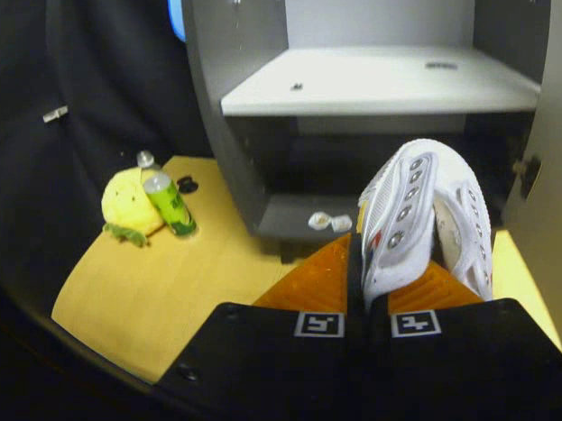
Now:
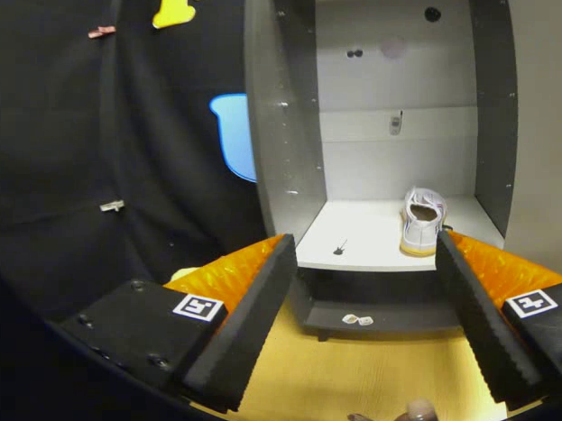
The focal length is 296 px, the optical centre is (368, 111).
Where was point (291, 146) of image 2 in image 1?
out of view
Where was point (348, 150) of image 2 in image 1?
out of view
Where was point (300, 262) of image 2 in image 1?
[245, 103]
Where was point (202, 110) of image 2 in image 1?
out of view
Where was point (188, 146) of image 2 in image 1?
[133, 22]
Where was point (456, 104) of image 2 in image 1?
out of view
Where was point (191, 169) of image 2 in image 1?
[136, 48]
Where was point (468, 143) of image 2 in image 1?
out of view
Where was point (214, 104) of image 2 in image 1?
out of view
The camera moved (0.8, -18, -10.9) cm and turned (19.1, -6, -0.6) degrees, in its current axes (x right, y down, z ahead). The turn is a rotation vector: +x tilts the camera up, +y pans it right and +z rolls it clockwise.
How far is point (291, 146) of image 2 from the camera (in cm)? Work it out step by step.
Same point in image 1: out of view, so can't triangulate
Estimated depth ≈ 46.1 cm
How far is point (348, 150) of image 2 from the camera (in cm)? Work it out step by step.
Same point in image 1: out of view, so can't triangulate
Estimated depth ≈ 65.7 cm
